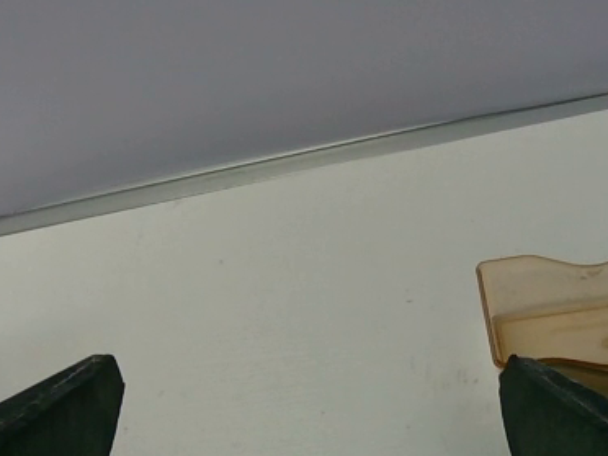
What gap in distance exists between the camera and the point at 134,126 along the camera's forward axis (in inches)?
25.32

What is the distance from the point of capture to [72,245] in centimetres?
65.1

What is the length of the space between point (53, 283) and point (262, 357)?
0.25 metres

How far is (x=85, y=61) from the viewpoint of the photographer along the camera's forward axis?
0.58 m

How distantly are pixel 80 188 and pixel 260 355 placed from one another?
0.33 metres

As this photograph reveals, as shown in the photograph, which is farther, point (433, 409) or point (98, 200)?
point (98, 200)

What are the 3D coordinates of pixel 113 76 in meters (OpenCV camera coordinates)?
(-0.173, -0.137, 0.596)

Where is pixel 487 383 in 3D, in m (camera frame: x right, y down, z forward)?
(0.128, 0.108, 0.439)

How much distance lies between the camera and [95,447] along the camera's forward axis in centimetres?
13.1

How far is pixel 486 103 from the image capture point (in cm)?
61.9

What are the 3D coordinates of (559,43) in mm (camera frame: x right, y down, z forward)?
(221, -159, 567)

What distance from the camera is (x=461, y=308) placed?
1.583ft

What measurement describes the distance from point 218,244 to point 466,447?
0.29 m

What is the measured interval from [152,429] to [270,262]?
170 mm

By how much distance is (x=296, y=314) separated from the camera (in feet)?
1.71

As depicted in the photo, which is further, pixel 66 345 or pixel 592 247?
pixel 66 345

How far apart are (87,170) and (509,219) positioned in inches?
17.05

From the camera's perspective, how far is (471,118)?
62.6 centimetres

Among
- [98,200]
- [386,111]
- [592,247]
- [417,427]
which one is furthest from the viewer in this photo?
[98,200]

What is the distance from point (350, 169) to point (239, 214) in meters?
0.11

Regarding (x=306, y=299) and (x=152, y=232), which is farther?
(x=152, y=232)

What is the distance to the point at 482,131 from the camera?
60.7cm

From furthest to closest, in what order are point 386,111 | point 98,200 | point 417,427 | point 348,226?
point 98,200 → point 386,111 → point 348,226 → point 417,427
